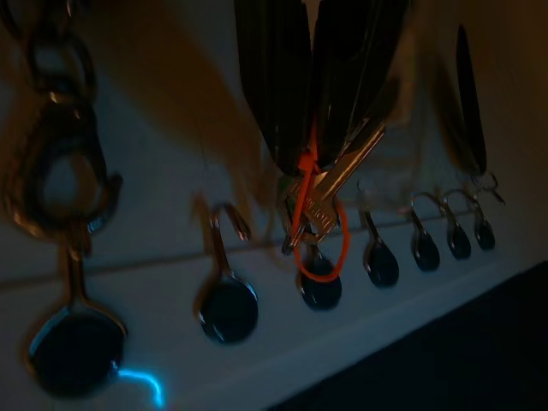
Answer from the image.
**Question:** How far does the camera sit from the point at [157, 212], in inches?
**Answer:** 3.9

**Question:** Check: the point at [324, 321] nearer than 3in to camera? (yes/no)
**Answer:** No

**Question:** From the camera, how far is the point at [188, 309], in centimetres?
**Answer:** 9.9

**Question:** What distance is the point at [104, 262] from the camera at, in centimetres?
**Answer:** 8.8

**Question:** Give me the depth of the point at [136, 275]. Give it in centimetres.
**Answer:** 9.3

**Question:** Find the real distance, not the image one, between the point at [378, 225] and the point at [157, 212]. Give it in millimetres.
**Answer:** 102

